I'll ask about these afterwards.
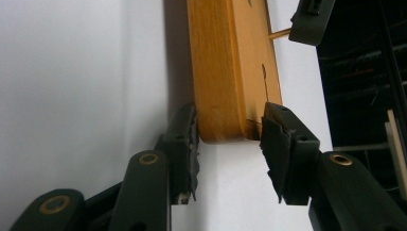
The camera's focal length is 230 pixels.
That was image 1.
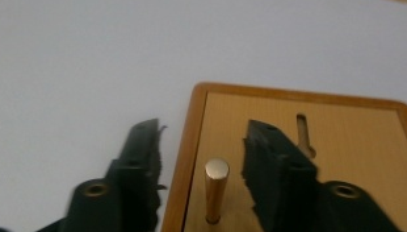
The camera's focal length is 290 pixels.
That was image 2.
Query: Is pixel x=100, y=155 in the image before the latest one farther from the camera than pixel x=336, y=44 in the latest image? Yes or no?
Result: no
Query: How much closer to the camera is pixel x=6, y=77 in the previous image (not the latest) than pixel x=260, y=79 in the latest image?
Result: 14.4 centimetres
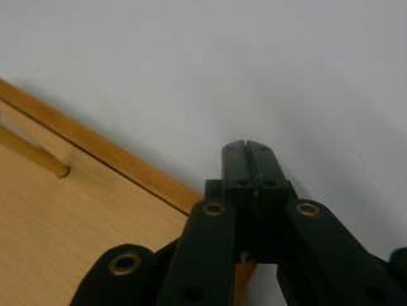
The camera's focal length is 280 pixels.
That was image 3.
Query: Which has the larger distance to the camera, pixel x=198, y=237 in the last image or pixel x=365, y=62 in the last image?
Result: pixel x=365, y=62 in the last image
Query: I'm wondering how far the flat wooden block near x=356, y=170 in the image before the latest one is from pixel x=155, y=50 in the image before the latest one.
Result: 16.5 centimetres
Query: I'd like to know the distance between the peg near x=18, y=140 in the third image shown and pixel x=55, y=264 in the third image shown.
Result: 4.8 centimetres
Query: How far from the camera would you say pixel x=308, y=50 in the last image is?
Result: 15.6 centimetres
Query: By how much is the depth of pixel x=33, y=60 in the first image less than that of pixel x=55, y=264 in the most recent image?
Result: 3.0 centimetres
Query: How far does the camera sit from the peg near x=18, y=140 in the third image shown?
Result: 10.2 centimetres
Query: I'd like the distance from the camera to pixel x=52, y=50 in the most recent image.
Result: 17.9 centimetres
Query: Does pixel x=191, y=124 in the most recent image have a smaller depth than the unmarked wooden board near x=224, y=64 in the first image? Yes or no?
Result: no
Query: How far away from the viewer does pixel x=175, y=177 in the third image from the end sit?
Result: 7.3 centimetres
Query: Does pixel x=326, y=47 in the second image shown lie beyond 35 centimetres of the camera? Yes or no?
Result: no
